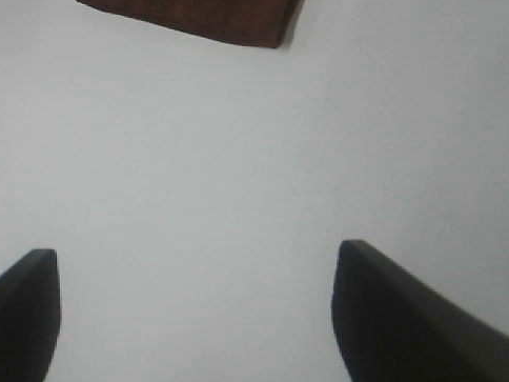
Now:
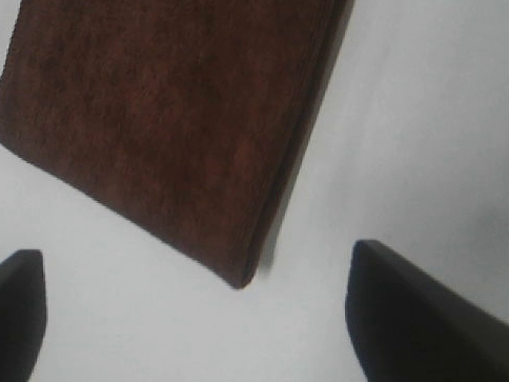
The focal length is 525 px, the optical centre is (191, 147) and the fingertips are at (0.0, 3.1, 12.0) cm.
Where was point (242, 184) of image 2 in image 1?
out of view
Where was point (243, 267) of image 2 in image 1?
[276, 35]
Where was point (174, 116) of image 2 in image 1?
out of view
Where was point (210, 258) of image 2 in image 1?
[253, 34]
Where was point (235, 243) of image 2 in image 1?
[272, 18]
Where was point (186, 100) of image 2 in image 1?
out of view
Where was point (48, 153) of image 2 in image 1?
out of view
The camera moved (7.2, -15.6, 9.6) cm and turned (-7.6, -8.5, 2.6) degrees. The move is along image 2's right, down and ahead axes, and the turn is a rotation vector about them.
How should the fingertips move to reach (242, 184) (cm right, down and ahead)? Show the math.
Match in image 1: out of view, so can't triangulate
Depth by eye ≈ 19.7 cm
Right of the camera = (x - centre x) × depth / focal length = (242 - 191) × 19.7 / 525 = 1.9 cm
Down from the camera = (y - centre y) × depth / focal length = (184 - 147) × 19.7 / 525 = 1.4 cm
Offset = (right, down, depth) - fingertips = (1.9, 1.4, 19.7) - (0.0, 3.1, 12.0) = (1.9, -1.7, 7.7) cm
Between the fingers? no
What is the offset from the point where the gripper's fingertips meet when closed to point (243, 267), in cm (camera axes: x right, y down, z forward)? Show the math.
Match in image 1: (276, 35)
Lens distortion: small
With the camera's turn undone = (276, 35) rotated by (7.6, 8.5, -2.6) degrees = (356, -52)
Disparity in y = -52 - 267 = -319 px
Pixels from centre = -52 - 147 = -199 px
Depth = (focal length × move down - pixels from centre × move ahead) / disparity = (525 × (-15.6) - (-199) × 9.6) / (-319) = (-8190 - (-1910.4)) / (-319) = -6279.6 / (-319) = 19.7 cm
Right of the camera = (x - centre x) × depth / focal length = (243 - 191) × 19.7 / 525 = 2.0 cm
Down from the camera = (y - centre y) × depth / focal length = (267 - 147) × 19.7 / 525 = 4.5 cm
Offset = (right, down, depth) - fingertips = (2.0, 4.5, 19.7) - (0.0, 3.1, 12.0) = (2.0, 1.4, 7.7) cm
Between the fingers? no
